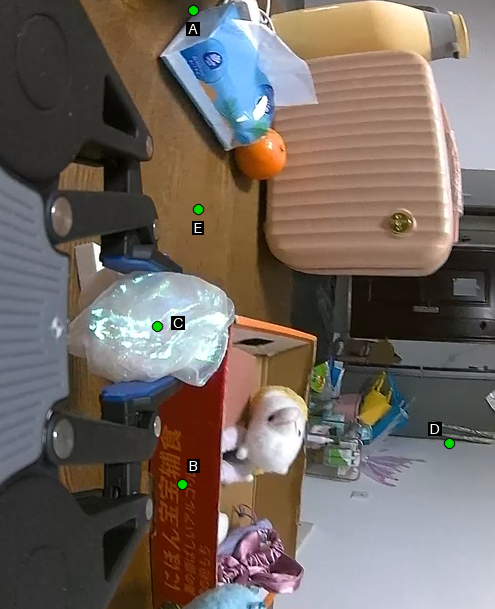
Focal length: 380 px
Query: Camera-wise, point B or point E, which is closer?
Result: point B
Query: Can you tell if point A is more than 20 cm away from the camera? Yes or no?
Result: yes
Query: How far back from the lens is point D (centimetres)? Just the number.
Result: 249.3
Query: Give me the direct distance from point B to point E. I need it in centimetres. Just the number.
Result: 24.9
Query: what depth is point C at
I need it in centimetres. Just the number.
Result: 12.4
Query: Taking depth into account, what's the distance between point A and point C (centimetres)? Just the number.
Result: 38.9
